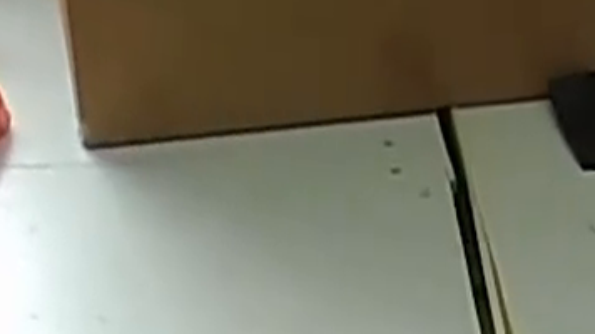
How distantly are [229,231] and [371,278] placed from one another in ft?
0.38

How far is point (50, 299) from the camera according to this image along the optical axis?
2.473ft

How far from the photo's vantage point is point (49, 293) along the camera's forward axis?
757 millimetres

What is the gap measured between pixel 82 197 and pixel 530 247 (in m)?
0.30

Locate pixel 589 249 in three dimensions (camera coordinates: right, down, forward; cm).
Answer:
(17.9, 5.1, 79.7)

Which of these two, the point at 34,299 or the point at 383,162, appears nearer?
the point at 34,299

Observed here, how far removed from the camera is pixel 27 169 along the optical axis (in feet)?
3.01

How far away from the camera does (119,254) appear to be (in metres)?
0.79

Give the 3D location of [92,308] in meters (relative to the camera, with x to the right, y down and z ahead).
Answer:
(-0.120, 0.083, 0.746)

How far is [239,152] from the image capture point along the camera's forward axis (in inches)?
36.72

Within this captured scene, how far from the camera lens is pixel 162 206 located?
86.7 cm

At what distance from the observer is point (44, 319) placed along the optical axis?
0.74 meters

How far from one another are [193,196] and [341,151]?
118 mm

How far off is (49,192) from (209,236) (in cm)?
11.9

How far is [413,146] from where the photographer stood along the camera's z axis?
0.93m

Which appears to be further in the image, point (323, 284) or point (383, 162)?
point (383, 162)

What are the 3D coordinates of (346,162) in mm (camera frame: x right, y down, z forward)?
(35, -3, 926)

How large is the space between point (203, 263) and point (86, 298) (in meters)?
0.08

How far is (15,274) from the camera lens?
0.77 m

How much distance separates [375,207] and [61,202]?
0.693 ft
